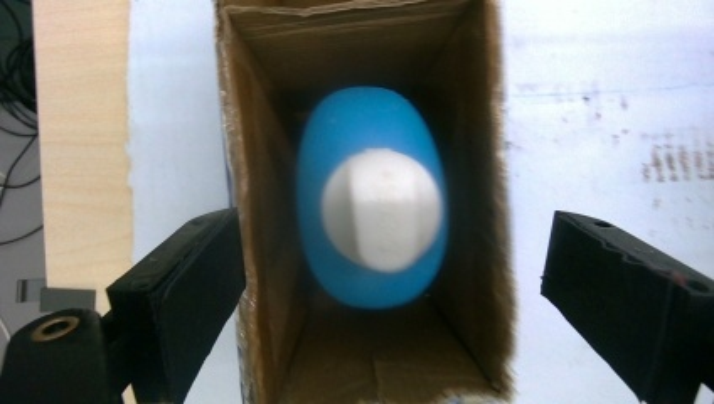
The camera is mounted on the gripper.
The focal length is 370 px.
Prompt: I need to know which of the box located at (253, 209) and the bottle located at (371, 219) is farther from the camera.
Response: That would be the box.

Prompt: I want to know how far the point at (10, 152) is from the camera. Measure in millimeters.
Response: Close to 981 mm.

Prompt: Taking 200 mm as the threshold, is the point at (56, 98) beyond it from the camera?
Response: Yes.

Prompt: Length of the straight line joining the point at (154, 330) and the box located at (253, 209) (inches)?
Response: 3.2 in

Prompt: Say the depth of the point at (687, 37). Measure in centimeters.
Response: That's 30.0 cm.

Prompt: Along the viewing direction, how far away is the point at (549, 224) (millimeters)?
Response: 298 mm, roughly.

